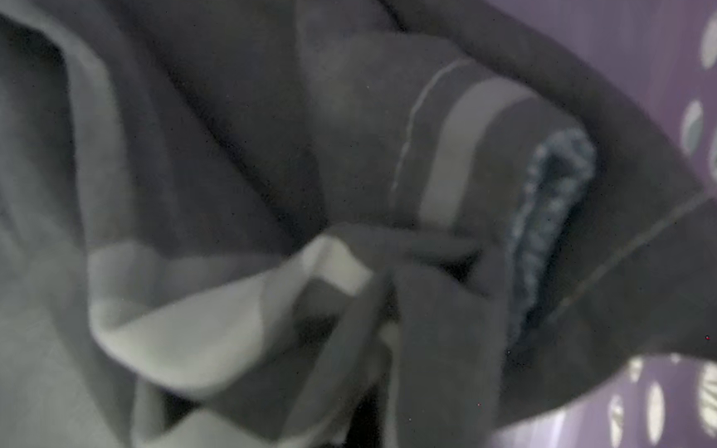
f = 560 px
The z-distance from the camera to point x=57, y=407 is 13.5cm.
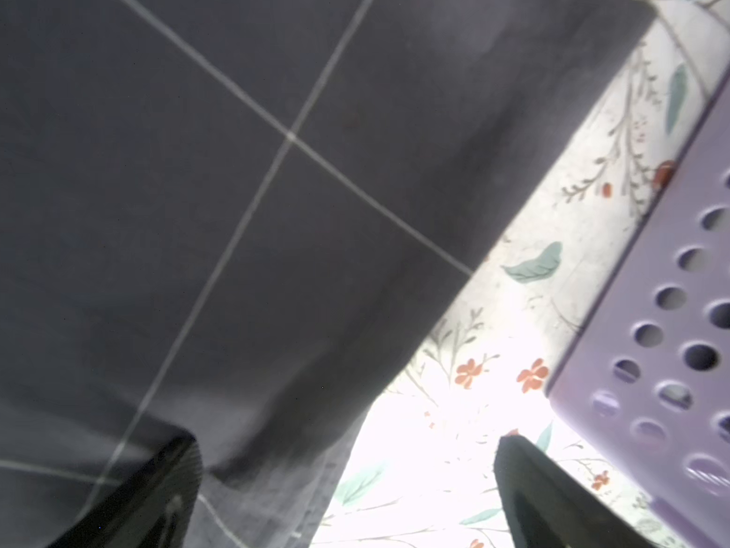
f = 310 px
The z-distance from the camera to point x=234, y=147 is 7.4cm.
